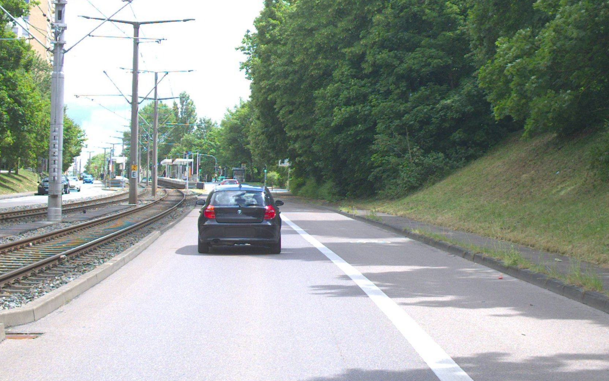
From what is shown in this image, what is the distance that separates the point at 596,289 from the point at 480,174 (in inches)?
1405

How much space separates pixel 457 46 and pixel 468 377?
5159 centimetres

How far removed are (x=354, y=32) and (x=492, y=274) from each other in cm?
4691

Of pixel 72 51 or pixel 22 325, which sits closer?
pixel 22 325

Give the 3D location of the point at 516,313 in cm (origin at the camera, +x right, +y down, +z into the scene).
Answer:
(245, 142, 1461)

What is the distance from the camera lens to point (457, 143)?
194ft

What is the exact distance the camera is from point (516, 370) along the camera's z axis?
10279mm

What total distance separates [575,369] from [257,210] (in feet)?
48.3

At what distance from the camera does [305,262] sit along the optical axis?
23.4 meters

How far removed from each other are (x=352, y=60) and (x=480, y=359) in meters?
56.1

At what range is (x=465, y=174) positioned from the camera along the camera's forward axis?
5634 centimetres

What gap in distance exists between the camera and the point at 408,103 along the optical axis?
60.3 m

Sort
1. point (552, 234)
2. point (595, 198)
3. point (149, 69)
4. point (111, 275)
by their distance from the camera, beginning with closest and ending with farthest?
1. point (111, 275)
2. point (552, 234)
3. point (595, 198)
4. point (149, 69)

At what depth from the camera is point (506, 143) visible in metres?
58.5

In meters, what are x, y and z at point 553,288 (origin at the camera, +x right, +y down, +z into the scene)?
(3.47, 1.37, 17.60)

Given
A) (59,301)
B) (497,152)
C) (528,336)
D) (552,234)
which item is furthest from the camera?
(497,152)

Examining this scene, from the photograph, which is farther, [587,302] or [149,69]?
[149,69]

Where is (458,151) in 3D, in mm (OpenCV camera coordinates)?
(7231, -1830, 59252)

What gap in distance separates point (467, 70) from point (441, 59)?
2.55m

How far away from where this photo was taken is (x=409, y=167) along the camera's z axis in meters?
60.6

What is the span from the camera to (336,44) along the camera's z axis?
67.0m

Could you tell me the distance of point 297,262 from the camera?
2333 centimetres

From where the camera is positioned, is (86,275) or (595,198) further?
(595,198)
